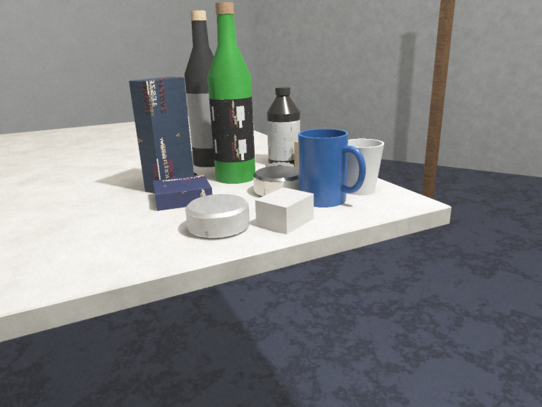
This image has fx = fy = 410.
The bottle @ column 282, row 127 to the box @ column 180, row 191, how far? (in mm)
274
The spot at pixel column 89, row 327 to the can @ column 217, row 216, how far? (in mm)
1348
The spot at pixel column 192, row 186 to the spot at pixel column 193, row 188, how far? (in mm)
15
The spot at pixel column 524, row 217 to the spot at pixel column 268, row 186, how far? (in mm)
2370
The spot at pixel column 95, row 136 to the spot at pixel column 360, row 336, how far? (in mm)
1129
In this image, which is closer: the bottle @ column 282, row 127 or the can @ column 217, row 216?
can
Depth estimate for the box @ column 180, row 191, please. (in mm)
635
